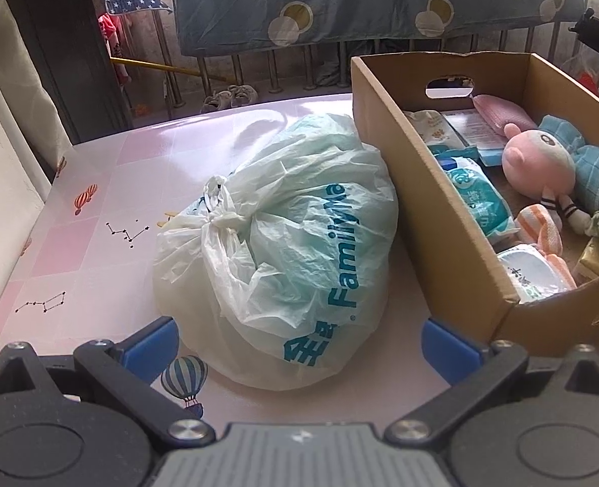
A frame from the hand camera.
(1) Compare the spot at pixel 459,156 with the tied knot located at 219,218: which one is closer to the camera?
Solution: Should be the tied knot located at 219,218.
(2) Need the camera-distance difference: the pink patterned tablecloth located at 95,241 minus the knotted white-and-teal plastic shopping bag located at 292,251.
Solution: By about 15.4 centimetres.
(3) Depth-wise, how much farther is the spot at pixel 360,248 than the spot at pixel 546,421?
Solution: My estimate is 24.7 centimetres.
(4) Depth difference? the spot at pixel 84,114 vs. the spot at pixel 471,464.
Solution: That's about 68.4 centimetres.
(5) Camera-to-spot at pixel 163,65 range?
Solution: About 140.4 centimetres.
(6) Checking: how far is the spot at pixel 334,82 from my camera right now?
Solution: Approximately 154.2 centimetres.
